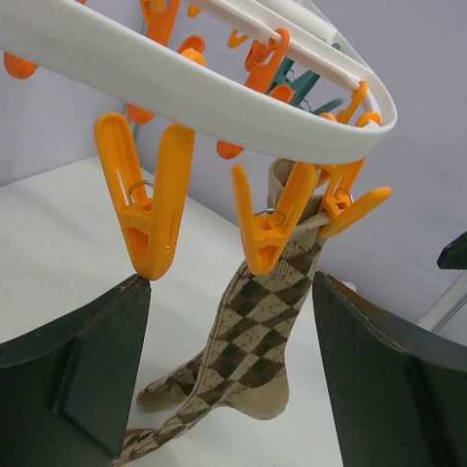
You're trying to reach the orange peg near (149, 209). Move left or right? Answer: left
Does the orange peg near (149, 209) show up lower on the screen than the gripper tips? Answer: no
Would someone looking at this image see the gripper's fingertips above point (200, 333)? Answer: yes
